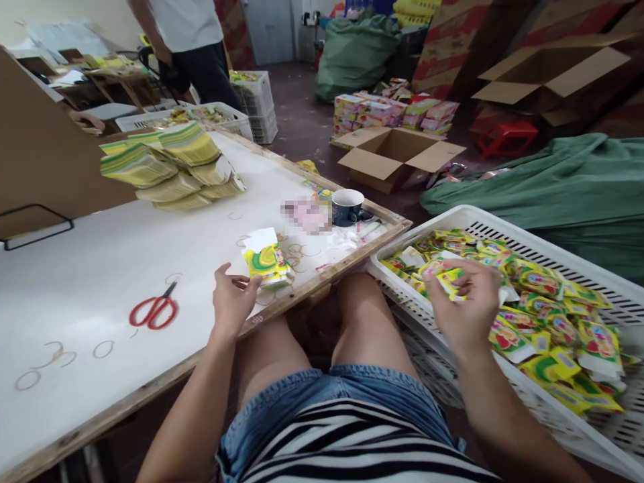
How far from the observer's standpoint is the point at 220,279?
343 mm

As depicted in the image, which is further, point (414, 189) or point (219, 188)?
point (414, 189)

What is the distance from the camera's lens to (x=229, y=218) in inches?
22.71

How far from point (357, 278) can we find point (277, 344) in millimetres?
281

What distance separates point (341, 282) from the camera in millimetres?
591

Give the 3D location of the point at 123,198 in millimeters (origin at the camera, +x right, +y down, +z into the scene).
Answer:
(-552, -158, 561)

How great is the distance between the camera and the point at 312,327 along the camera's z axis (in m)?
0.69

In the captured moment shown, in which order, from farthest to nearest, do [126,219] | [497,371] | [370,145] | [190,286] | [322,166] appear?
[322,166] > [370,145] > [126,219] > [190,286] > [497,371]

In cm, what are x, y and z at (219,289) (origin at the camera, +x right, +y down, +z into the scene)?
(-16.3, 10.1, 32.8)

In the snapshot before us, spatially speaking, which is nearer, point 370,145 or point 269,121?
point 370,145

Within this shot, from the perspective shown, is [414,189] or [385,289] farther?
[414,189]

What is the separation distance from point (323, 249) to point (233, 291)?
0.782ft

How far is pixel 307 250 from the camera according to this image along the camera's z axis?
50.1cm

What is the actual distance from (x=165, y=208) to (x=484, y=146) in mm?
2453

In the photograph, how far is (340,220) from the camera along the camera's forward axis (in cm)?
53.8

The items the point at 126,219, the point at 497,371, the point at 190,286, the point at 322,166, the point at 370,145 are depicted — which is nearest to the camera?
the point at 497,371

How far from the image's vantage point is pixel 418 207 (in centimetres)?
159.4

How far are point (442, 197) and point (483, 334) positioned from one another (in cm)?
127.8

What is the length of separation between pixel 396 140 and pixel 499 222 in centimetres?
140.5

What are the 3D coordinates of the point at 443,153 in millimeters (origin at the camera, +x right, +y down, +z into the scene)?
(744, -721, 1396)

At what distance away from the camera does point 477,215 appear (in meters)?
0.67

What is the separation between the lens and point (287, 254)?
19.55 inches

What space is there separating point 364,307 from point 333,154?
1.83 meters
